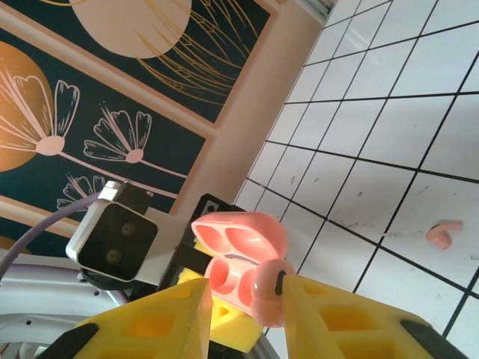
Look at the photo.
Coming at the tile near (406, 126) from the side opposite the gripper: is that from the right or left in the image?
Right.
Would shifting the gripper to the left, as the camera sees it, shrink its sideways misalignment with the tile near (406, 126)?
No.
